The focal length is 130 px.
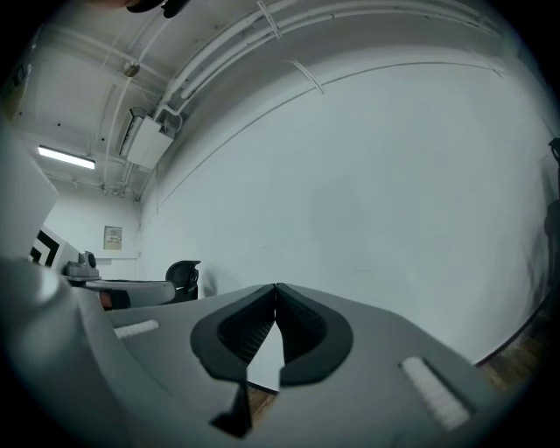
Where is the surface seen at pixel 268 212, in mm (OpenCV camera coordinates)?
(-65, -52, 792)

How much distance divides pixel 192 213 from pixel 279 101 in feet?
4.309

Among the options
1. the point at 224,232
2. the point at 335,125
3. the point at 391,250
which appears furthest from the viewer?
the point at 224,232

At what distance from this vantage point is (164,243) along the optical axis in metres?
1.618

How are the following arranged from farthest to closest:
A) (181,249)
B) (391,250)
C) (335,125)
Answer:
1. (181,249)
2. (335,125)
3. (391,250)

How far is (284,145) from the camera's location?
2.584 ft

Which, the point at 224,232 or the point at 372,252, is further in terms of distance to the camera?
the point at 224,232

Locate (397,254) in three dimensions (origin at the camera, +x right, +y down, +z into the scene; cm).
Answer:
(52.1, 14.7, 45.7)

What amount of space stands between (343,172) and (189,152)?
185.3cm

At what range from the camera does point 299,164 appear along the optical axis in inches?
28.62

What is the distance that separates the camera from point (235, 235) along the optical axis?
35.28 inches

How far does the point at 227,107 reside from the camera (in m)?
1.188

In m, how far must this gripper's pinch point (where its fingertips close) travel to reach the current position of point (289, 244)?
0.607

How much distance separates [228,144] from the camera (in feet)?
3.480

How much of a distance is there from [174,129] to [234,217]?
81.17 inches

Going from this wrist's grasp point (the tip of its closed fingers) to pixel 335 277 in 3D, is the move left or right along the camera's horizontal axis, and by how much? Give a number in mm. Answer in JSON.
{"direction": "right", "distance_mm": 276}

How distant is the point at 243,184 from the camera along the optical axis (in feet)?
2.994

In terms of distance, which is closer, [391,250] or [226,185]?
[391,250]

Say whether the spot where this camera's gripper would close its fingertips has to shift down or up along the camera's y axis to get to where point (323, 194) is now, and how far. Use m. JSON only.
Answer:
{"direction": "up", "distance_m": 0.186}

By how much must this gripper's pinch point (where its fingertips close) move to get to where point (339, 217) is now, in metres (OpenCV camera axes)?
(0.298, -0.069, 0.492)

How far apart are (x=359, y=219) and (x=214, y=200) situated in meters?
1.054

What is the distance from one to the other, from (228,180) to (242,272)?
70.5 centimetres

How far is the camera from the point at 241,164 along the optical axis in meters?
0.952

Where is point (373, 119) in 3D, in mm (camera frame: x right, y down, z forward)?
(529, -570, 539)

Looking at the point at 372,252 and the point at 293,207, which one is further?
the point at 293,207

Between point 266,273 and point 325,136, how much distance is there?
0.872 metres

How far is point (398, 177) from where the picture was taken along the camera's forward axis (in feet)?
1.572
